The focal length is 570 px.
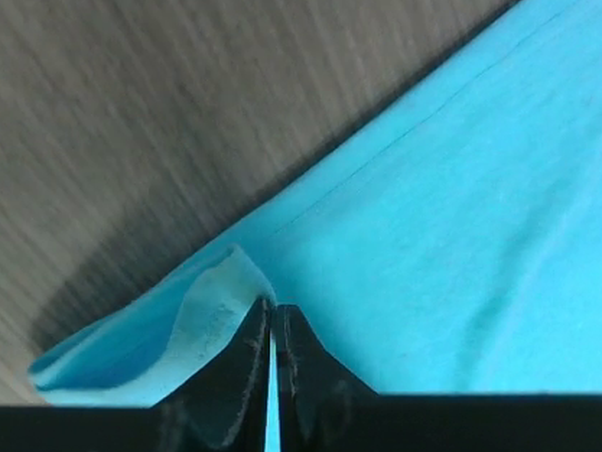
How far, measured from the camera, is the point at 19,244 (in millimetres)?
158

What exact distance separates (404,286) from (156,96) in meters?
0.111

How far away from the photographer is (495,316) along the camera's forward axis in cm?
23.1

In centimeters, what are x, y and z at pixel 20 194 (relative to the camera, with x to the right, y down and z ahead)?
(-7.6, -0.9, 15.3)

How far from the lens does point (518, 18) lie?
178 millimetres

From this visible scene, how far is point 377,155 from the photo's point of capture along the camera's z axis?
182 millimetres

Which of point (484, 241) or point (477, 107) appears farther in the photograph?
point (484, 241)

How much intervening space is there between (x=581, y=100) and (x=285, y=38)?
0.110m

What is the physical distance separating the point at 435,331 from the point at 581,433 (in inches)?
7.71

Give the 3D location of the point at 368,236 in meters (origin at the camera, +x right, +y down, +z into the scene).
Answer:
(0.023, 0.004, 0.194)

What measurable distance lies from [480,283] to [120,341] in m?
0.134

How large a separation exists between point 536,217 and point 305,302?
9.4 cm

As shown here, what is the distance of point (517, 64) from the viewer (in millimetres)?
185

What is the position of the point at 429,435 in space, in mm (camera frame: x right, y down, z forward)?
(7, 12, 33)

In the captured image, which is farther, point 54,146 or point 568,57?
point 568,57

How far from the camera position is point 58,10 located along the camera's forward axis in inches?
5.44

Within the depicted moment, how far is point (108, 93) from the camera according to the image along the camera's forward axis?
0.491 feet

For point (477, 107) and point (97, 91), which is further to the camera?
point (477, 107)

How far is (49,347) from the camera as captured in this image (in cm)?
17.4

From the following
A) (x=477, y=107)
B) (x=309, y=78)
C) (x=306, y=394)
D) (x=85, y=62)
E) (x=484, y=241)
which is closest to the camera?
(x=306, y=394)

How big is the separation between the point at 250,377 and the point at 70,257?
0.309 ft

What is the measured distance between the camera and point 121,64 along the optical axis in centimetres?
14.8

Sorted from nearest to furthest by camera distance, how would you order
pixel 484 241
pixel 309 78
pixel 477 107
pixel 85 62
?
pixel 85 62, pixel 309 78, pixel 477 107, pixel 484 241
